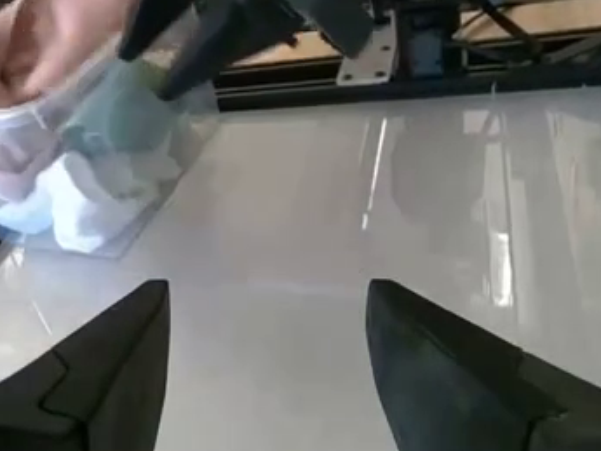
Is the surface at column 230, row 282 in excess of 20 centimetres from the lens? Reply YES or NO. YES
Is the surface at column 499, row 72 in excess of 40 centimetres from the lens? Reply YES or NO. YES
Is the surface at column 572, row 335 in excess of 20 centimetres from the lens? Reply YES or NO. YES
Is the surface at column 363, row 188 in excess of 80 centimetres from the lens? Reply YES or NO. NO
